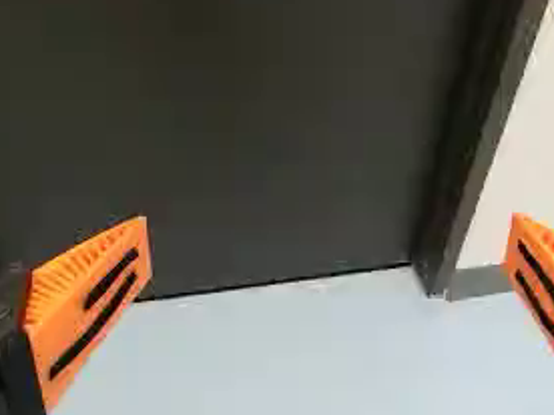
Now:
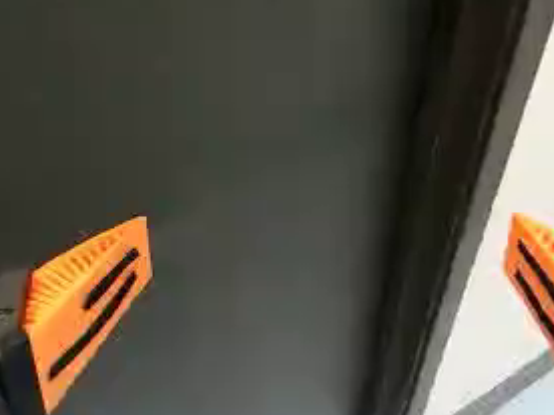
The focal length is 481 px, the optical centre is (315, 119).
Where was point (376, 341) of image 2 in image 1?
[436, 166]
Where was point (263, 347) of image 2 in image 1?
[343, 121]
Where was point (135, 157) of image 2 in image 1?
out of view
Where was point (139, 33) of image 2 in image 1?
out of view
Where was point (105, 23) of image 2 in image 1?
out of view
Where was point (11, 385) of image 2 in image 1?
on the gripper
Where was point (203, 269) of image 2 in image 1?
[311, 23]
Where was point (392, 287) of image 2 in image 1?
[454, 108]
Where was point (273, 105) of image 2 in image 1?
out of view
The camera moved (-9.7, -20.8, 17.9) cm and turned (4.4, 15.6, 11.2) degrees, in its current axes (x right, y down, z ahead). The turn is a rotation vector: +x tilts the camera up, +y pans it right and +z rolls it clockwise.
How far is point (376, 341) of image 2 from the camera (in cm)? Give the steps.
In image 1: (436, 166)
Lens distortion: small
Without the rotation = (436, 166) rotated by (-4.4, -15.6, -11.2) degrees = (314, 190)
Disparity in y = 190 - 341 = -151 px
Pixels from centre = 190 - 119 = 71 px
Depth = (focal length * move down - pixels from centre * move ahead) / disparity = (481 * (-20.8) - 71 * 17.9) / (-151) = (-10004.8 - 1270.9) / (-151) = -11275.7 / (-151) = 74.7 cm
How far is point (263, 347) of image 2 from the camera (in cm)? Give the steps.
In image 1: (343, 121)
Lens distortion: small
Without the rotation = (343, 121) rotated by (-4.4, -15.6, -11.2) degrees = (215, 166)
Disparity in y = 166 - 347 = -181 px
Pixels from centre = 166 - 119 = 47 px
Depth = (focal length * move down - pixels from centre * move ahead) / disparity = (481 * (-20.8) - 47 * 17.9) / (-181) = (-10004.8 - 841.3) / (-181) = -10846.1 / (-181) = 59.9 cm
